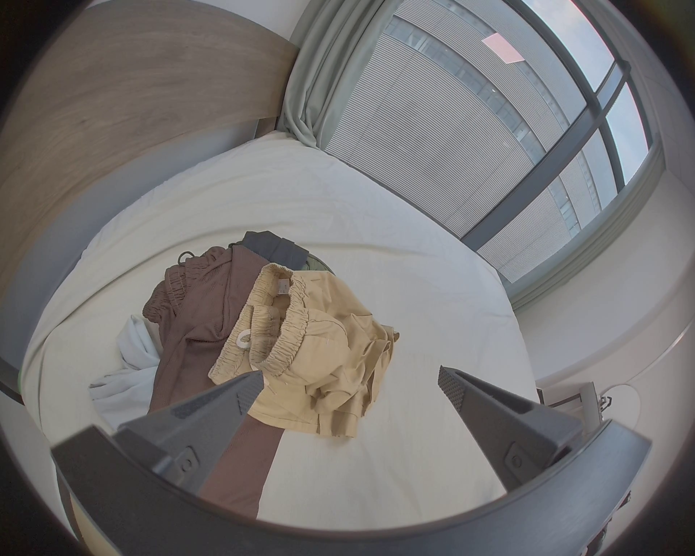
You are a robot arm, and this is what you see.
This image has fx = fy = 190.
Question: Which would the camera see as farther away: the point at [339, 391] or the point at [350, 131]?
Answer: the point at [350, 131]

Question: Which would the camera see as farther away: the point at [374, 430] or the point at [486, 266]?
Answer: the point at [486, 266]

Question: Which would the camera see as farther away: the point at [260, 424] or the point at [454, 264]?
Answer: the point at [454, 264]

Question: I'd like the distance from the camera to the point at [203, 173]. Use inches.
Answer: 16.5 inches

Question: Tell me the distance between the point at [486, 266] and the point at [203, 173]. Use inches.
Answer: 68.5 inches

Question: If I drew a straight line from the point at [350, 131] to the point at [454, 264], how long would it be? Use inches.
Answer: 37.9 inches

